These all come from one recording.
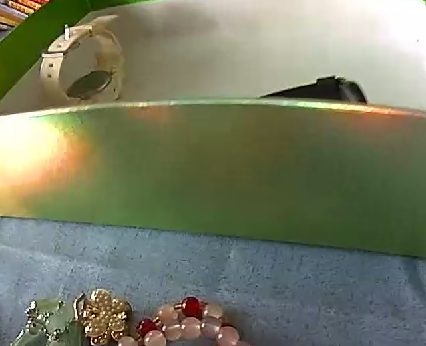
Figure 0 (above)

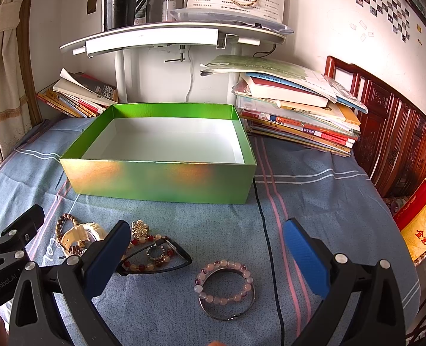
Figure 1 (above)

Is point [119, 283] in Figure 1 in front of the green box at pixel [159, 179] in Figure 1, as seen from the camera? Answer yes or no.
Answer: Yes.
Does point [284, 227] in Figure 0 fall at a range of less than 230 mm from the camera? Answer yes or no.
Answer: Yes.
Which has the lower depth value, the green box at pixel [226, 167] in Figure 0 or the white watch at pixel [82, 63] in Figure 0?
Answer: green box
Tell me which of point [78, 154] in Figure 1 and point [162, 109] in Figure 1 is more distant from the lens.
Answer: point [162, 109] in Figure 1
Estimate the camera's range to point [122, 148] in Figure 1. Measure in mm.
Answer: 344
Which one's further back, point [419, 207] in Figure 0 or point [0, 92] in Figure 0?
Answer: point [0, 92] in Figure 0
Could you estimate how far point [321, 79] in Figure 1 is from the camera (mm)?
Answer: 310
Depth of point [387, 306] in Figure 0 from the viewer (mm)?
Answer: 143
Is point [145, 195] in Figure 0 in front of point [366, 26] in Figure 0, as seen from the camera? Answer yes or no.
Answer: Yes.
